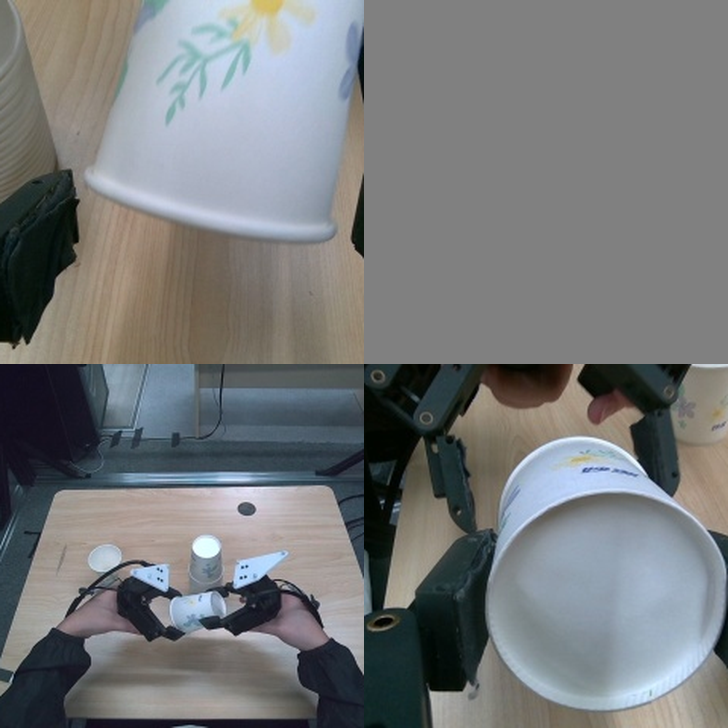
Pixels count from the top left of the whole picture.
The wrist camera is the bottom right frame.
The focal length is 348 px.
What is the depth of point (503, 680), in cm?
21.8
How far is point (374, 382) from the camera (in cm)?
13.8
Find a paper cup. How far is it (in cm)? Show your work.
Pixel: (602, 577)
Endpoints: (509, 669), (671, 500)
Size in the image = √((671 − 509)² + (669 − 500)²) = 234 px
Actual size ≈ 4.9 cm
Distance from the camera = focal length × actual size / size in the image = 348 × 4.9 / 234 = 7.3 cm
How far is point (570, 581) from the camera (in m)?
0.073
